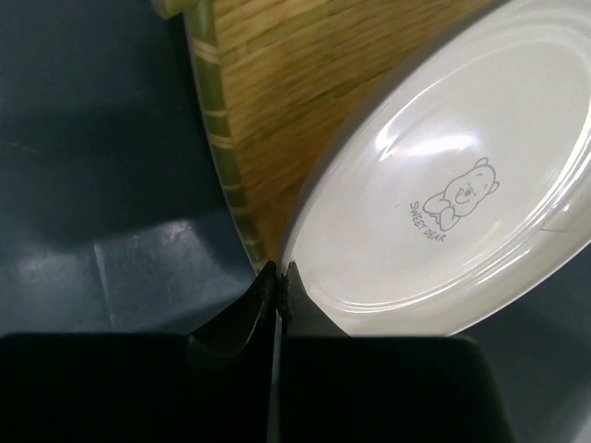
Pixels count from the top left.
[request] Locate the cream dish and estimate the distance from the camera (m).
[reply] x=462, y=185, 0.164 m
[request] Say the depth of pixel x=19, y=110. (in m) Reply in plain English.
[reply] I'd estimate 0.107 m.
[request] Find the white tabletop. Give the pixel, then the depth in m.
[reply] I can't answer that: there isn't a white tabletop in the photo.
